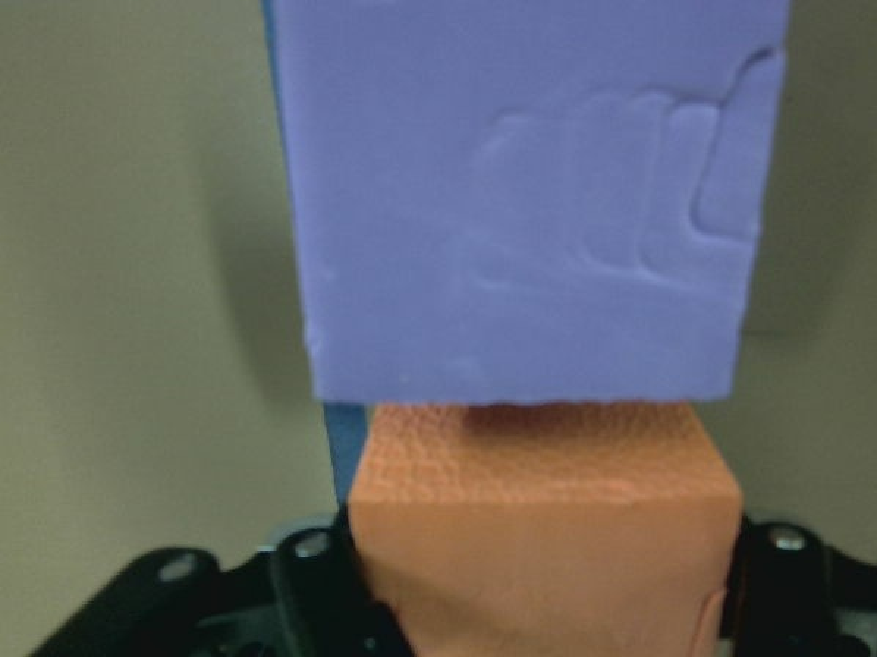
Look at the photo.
1. For alignment with the purple block @ <530, 137>, how should the TCP move across and up or down in its own frame? No need to be exact.
left by 0 centimeters, then up by 7 centimeters
